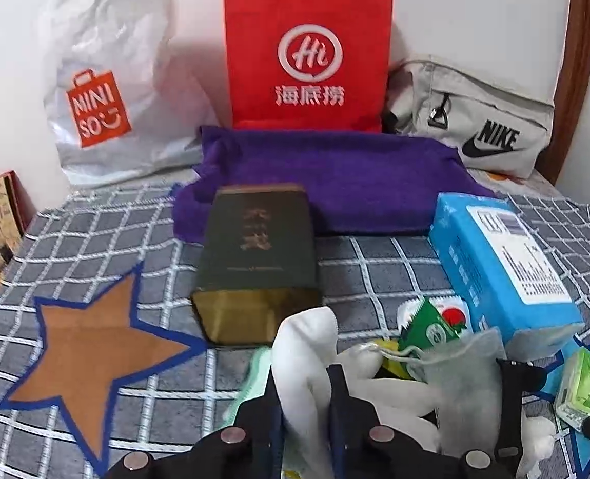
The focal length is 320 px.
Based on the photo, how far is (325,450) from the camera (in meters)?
0.085

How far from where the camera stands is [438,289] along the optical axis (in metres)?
0.258

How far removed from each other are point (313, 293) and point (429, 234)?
0.608 ft

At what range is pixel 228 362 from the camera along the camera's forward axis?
202 millimetres

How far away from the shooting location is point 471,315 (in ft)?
0.725

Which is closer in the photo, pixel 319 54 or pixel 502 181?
pixel 319 54

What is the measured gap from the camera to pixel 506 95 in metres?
0.420

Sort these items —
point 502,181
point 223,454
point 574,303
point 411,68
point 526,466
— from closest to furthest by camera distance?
point 223,454, point 526,466, point 574,303, point 411,68, point 502,181

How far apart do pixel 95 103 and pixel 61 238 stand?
17.1cm

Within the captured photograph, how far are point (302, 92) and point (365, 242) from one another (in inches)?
9.97

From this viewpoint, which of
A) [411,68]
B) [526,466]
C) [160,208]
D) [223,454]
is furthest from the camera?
[411,68]

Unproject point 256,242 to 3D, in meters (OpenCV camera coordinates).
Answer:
(-0.025, 0.002, 0.205)

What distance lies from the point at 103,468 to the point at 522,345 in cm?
29.9

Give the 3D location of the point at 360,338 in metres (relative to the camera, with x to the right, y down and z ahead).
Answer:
(0.048, 0.071, 0.218)

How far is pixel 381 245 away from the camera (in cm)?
30.1

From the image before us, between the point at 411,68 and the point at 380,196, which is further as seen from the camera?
the point at 411,68

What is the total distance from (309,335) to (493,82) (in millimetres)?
557

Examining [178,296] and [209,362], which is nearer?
[209,362]

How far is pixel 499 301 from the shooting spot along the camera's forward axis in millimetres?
183

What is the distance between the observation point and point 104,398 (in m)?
0.171

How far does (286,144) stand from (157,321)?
31.6cm

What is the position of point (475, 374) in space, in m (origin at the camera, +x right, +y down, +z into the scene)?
(0.105, 0.074, 0.148)

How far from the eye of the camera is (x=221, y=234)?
0.214 m
